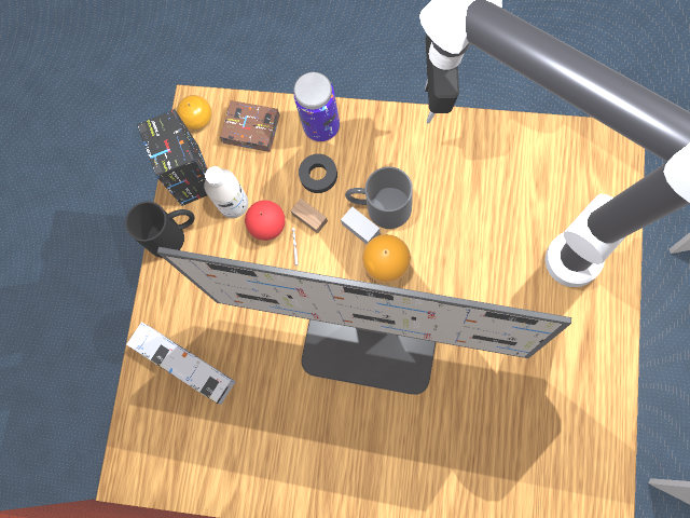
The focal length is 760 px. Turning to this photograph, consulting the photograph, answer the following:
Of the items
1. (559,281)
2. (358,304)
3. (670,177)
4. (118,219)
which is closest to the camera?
(670,177)

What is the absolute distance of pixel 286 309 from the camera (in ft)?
3.848

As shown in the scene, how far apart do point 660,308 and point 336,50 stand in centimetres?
119.9

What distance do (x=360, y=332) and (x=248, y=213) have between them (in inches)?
11.16

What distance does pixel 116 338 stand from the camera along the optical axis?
214.7 cm

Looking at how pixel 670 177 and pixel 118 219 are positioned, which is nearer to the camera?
pixel 670 177

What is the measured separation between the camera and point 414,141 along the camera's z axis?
139.0 cm

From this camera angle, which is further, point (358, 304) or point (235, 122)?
point (235, 122)

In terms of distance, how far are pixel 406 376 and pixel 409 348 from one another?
1.86 inches

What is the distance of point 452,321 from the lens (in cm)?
100.7

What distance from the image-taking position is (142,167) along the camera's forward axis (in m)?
2.275

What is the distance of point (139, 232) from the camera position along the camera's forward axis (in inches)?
52.59

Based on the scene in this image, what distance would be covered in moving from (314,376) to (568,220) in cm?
51.9

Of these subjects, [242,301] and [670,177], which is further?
[242,301]

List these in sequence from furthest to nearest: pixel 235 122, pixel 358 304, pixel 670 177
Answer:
pixel 235 122 > pixel 358 304 > pixel 670 177

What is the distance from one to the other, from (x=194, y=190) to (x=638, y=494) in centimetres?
137.9

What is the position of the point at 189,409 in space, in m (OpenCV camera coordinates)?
(-0.266, 0.256, 1.296)

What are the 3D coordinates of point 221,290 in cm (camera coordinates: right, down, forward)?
(-18.3, 4.7, 112.4)

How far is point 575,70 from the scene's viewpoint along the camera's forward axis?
2.790ft

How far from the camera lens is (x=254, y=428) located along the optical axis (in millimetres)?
1279

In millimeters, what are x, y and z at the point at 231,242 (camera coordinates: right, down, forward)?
(-205, -30, 1367)

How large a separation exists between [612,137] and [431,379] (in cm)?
54.3

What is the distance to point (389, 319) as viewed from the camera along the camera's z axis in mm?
1090
